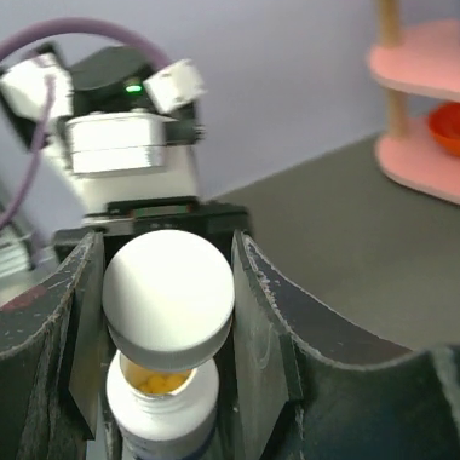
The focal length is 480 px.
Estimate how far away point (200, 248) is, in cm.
14.2
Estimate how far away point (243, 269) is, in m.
0.113
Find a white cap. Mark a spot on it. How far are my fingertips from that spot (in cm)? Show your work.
Where the fingertips would meet: pixel (174, 244), depth ≈ 14.9 cm
White cap: pixel (168, 285), depth ≈ 13.4 cm
Forward = object depth − fingertip depth = 13.4 − 14.9 = -1.5 cm
Right of the fingertips ≈ -0.1 cm
Down from the fingertips ≈ 1.0 cm
Total distance = √(forward² + right² + down²) = √((-1.5)² + (-0.1)² + 1.0²) = 1.8 cm
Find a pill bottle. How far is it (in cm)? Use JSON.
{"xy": [168, 426], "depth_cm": 19.5}
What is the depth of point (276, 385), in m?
0.073
